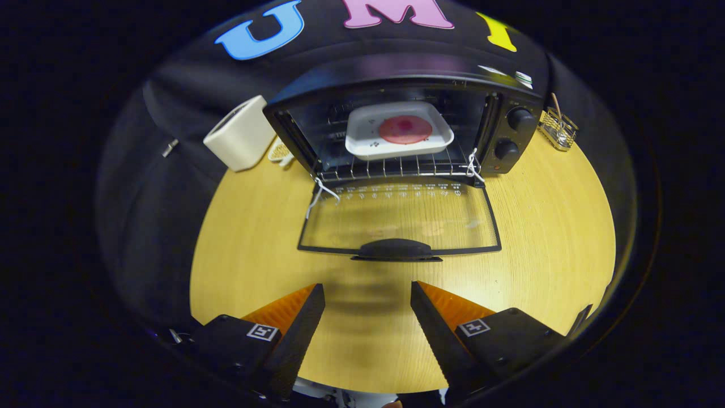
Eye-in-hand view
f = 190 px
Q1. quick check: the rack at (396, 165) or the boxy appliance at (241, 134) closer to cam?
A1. For the rack at (396, 165) versus the boxy appliance at (241, 134), closer to the camera is the rack.

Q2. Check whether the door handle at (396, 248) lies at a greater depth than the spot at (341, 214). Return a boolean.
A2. false

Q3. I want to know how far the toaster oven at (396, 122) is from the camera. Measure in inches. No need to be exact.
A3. In camera coordinates, the toaster oven at (396, 122) has a depth of 10 inches.

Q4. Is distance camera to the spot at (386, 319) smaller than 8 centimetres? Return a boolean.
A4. false

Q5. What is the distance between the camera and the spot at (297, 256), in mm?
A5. Seen from the camera, the spot at (297, 256) lies at a depth of 278 millimetres.

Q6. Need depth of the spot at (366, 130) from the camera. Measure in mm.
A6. The z-distance from the camera to the spot at (366, 130) is 253 millimetres.

